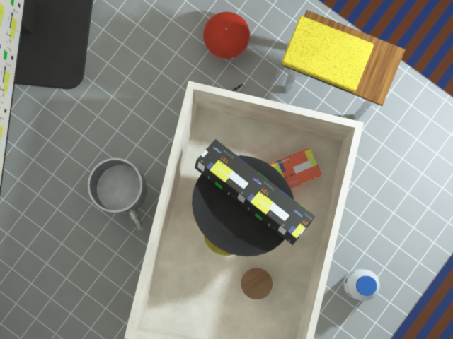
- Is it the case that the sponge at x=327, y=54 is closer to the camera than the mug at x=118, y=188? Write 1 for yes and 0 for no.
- 1
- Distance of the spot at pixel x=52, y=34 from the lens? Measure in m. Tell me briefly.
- Depth: 1.58 m.
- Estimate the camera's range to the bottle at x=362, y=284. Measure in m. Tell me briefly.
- Roughly 1.45 m from the viewpoint.
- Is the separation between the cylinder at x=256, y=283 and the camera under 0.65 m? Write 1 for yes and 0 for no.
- 0
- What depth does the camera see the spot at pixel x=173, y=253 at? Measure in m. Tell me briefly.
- Approximately 1.56 m.
